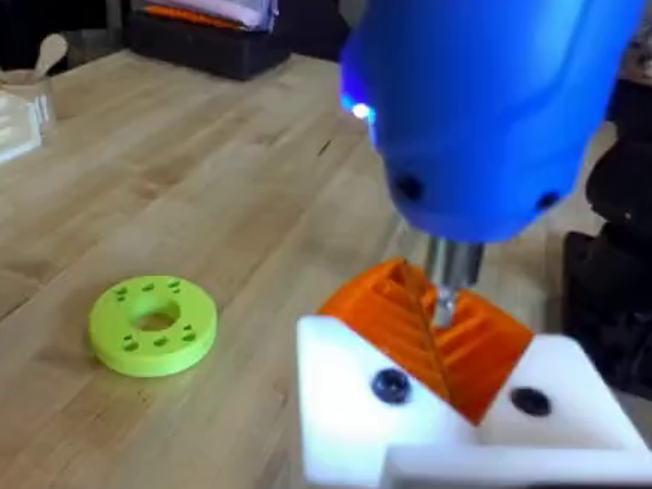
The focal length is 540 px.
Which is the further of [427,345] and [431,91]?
[427,345]

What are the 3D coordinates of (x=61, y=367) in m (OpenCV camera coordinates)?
(-0.183, 0.085, 0.358)

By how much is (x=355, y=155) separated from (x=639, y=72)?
1.65 m

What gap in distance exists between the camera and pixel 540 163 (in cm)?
10.4

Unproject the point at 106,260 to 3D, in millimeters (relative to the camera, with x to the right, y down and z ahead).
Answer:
(-192, 14, 460)

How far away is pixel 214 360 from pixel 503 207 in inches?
12.39

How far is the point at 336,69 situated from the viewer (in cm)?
97.4

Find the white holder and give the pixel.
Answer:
(467, 431)

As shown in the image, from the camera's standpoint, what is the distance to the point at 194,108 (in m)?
0.76

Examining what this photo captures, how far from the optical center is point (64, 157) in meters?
0.60

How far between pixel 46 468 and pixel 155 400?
7.6 cm

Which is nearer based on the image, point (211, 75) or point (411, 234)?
point (411, 234)

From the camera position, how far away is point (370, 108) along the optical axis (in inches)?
4.30

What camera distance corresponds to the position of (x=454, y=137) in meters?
0.10

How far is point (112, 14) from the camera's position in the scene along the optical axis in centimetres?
284.1

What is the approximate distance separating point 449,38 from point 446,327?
0.257ft

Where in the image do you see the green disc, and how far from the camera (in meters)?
(152, 321), 0.395 meters

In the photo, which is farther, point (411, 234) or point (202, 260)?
point (411, 234)

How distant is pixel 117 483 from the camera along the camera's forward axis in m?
0.30
